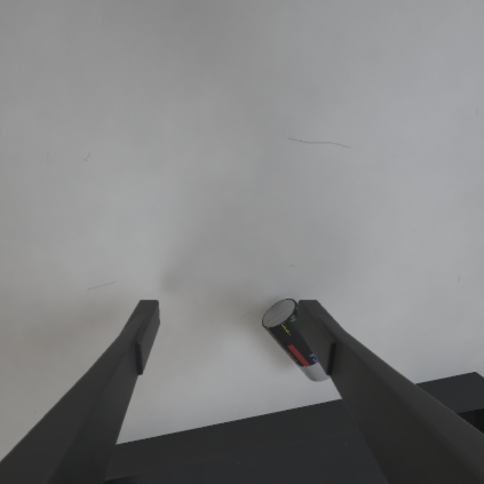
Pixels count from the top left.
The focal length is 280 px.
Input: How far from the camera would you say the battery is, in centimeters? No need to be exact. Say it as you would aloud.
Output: Seventeen centimetres.
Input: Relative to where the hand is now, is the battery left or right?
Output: Right.
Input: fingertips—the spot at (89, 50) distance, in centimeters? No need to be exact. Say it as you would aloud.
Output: Sixteen centimetres.
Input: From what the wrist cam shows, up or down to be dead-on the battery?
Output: Down.
